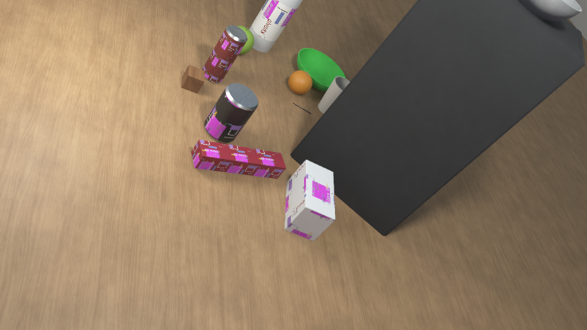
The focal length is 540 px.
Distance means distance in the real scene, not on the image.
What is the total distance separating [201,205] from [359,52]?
979mm

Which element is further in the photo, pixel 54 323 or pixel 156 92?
pixel 156 92

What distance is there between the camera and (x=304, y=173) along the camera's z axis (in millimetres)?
1089

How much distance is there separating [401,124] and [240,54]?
0.489 meters

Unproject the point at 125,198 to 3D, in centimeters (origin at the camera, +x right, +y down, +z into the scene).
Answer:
(-28.3, 5.6, 91.0)

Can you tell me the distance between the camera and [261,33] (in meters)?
1.407

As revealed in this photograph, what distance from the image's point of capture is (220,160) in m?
1.043

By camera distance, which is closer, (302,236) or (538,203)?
(302,236)

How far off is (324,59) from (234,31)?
0.427 m

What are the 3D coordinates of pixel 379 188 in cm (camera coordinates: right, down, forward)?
(18.6, 5.0, 116.8)

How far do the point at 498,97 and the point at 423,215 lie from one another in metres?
0.462

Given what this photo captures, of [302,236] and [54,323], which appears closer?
[54,323]

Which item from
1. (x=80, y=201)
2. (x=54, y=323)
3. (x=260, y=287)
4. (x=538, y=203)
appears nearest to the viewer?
(x=54, y=323)

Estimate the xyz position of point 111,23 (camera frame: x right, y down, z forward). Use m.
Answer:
(-0.397, -0.309, 1.183)

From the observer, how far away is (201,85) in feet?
3.845

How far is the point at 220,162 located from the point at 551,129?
179.7 cm

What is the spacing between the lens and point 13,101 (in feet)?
2.991

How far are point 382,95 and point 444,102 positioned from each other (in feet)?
0.395

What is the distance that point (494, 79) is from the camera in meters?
0.968

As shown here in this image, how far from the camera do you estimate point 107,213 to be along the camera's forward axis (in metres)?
0.871

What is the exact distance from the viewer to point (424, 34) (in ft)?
3.221

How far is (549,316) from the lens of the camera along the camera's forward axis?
4.537ft

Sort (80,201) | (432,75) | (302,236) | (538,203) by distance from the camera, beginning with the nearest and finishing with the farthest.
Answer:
(80,201), (432,75), (302,236), (538,203)
